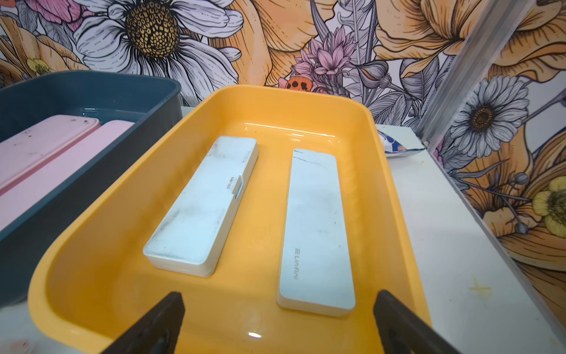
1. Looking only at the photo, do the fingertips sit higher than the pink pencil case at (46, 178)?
no
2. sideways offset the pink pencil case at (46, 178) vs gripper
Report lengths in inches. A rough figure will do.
11 inches left
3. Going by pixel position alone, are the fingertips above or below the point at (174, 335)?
above
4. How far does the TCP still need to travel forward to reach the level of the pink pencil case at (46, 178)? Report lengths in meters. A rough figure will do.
0.14 meters
